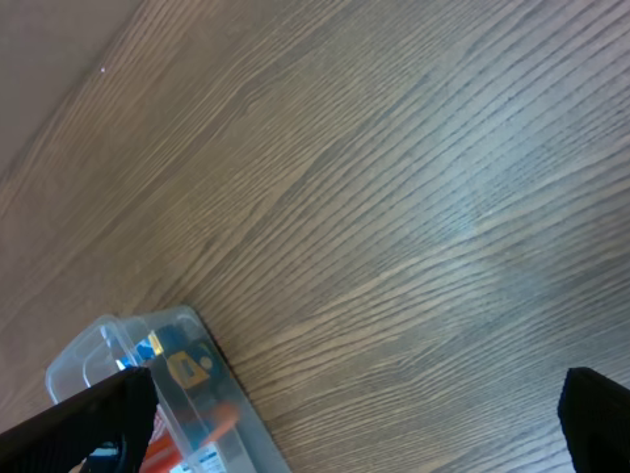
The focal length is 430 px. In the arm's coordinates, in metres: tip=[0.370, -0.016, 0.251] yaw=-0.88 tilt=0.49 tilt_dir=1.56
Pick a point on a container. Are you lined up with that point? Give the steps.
Container: pixel (211, 438)
Going straight down, the gripper lands at: (481, 242)
Gap right in the picture ≈ -0.225 m
Gap up in the picture ≈ -0.185 m
Picture right, in the arm's axes = (cos(yaw), sin(yaw)) = (cos(-0.88), sin(-0.88)) = (0.637, -0.771)
Picture up, in the arm's axes = (-sin(yaw), cos(yaw)) = (0.771, 0.637)
Move = gap right × picture right + gap up × picture up = -0.225 × (0.637, -0.771) + (-0.185) × (0.771, 0.637) = (-0.286, 0.056) m
New position = tip + move = (0.370, -0.016) + (-0.286, 0.056) = (0.084, 0.040) m
Length of the move = √((-0.286)² + 0.056²) = 0.291 m
Lined up (within 0.02 m)? 0.291 ≥ 0.02, so no
